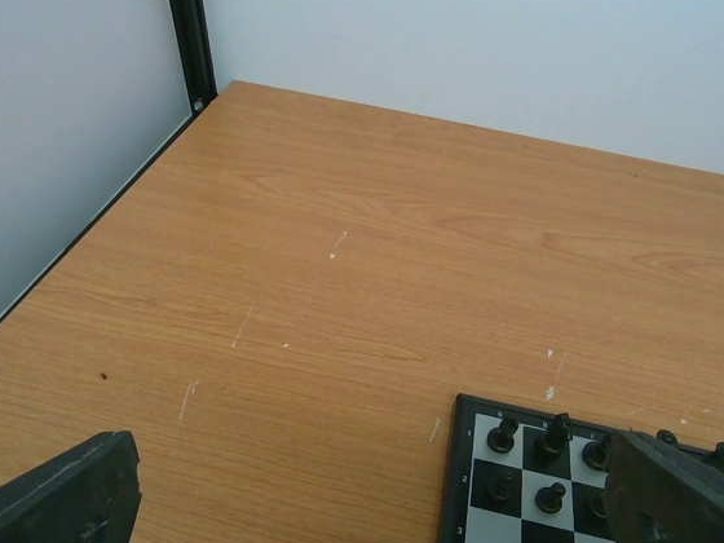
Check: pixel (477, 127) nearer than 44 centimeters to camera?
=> Nope
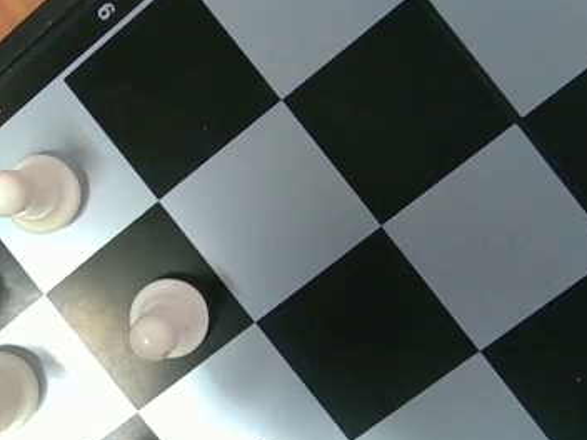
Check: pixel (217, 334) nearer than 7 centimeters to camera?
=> Nope
